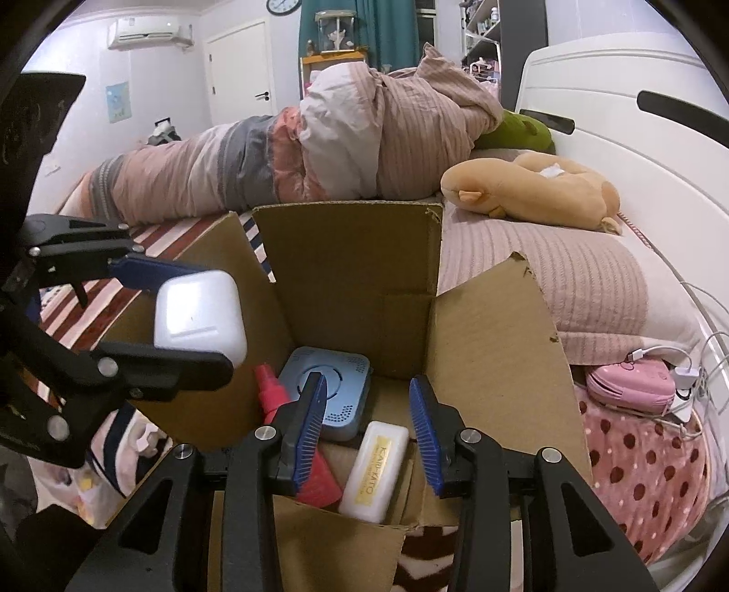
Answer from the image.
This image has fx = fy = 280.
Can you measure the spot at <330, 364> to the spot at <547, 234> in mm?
~305 millimeters.
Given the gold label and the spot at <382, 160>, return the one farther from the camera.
The spot at <382, 160>.
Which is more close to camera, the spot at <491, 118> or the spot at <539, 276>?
The spot at <539, 276>.
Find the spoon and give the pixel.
Not visible.
